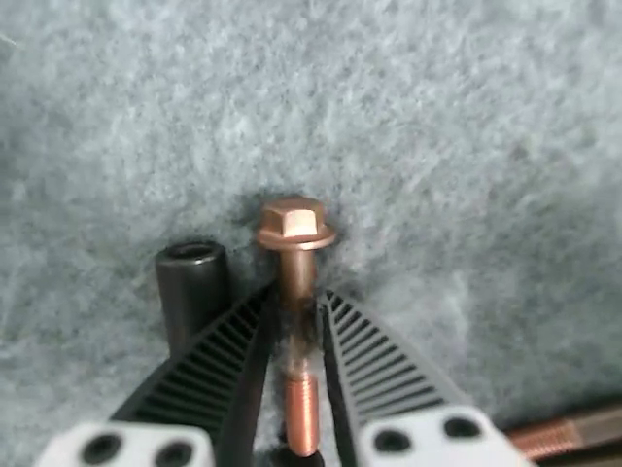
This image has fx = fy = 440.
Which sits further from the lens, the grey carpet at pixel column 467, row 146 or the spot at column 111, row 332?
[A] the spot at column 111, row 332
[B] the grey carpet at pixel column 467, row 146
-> [A] the spot at column 111, row 332
